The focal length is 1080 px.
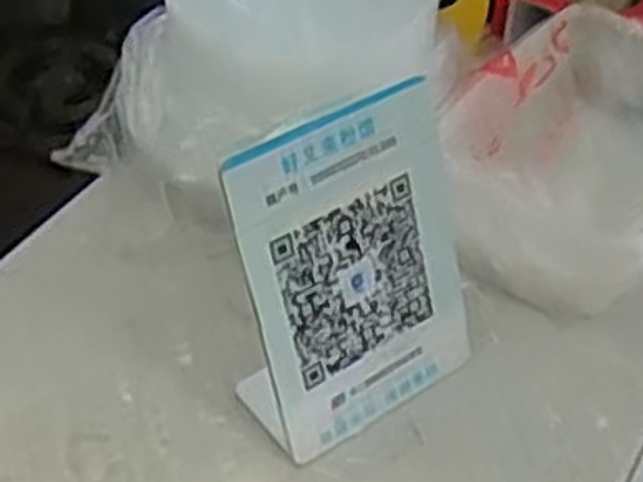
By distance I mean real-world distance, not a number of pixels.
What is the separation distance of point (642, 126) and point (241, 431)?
0.355 m

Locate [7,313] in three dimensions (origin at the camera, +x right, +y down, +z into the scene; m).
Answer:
(-0.163, 0.038, 0.573)

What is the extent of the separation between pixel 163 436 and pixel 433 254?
158mm

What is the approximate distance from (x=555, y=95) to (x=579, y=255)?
0.185 metres

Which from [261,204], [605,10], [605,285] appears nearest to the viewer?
[261,204]

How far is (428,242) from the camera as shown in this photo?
530mm

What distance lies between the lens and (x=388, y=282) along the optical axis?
0.522m

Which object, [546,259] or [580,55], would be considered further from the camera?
[580,55]

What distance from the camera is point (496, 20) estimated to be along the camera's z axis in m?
0.754

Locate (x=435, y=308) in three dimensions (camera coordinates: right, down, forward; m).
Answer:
(0.058, 0.034, 0.547)

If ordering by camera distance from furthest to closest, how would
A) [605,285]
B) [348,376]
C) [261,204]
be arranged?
[605,285] → [348,376] → [261,204]

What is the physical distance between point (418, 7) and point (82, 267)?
23.2 cm

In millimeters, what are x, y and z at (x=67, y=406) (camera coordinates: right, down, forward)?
(-124, 81, 536)

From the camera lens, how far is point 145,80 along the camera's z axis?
61.4 centimetres

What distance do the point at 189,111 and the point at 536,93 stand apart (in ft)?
0.795

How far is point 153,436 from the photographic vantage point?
20.79 inches

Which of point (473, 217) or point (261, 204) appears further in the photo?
point (473, 217)

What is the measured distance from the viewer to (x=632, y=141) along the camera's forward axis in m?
0.706

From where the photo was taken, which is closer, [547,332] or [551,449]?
[551,449]

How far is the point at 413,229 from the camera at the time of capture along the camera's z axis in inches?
20.55

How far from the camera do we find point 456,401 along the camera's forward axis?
55.0cm

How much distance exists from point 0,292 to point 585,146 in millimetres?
374

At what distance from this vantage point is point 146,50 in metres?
0.618
